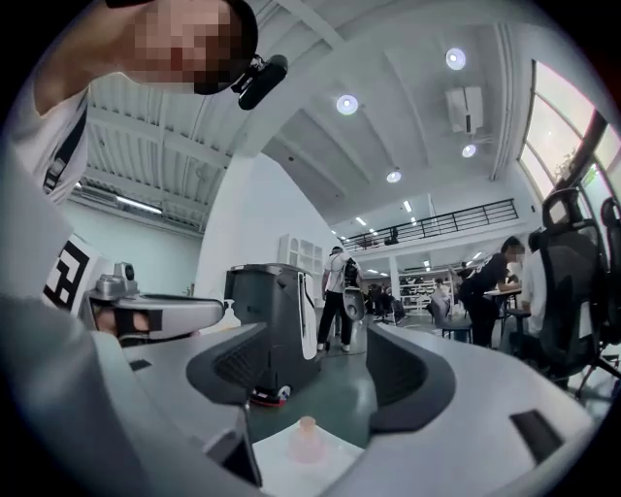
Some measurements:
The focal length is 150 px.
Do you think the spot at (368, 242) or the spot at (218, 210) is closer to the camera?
spot at (218, 210)
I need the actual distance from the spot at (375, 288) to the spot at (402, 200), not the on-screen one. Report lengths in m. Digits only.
4.39
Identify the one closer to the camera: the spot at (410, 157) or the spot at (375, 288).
spot at (375, 288)
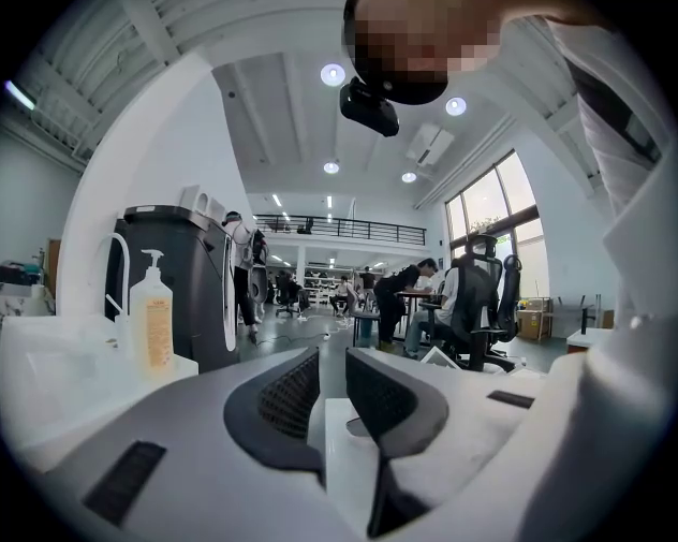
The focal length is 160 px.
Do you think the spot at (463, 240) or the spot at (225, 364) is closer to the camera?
spot at (225, 364)
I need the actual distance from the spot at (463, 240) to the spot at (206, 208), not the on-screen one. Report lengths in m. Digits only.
6.74
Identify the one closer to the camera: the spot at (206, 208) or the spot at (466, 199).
spot at (206, 208)
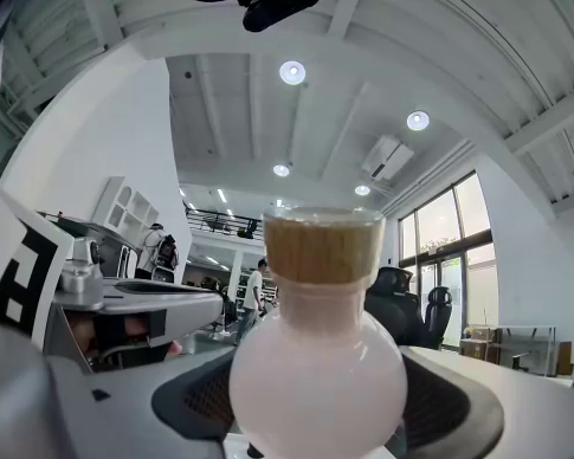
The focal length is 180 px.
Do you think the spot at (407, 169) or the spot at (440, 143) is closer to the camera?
spot at (440, 143)
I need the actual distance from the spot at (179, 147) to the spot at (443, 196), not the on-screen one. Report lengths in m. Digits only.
9.48
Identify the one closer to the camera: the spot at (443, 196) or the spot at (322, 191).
spot at (443, 196)
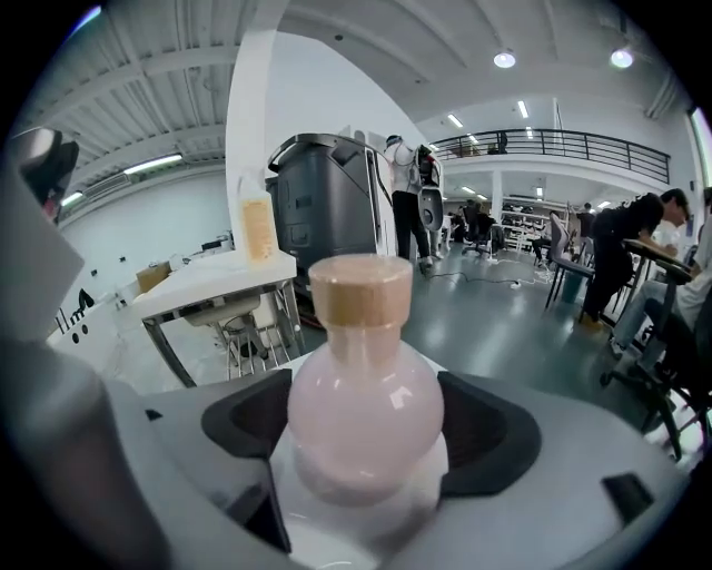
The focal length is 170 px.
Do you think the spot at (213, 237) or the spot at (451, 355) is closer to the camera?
spot at (451, 355)
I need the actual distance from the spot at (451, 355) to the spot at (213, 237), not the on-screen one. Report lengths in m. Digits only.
4.82
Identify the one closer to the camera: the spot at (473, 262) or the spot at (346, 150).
spot at (346, 150)
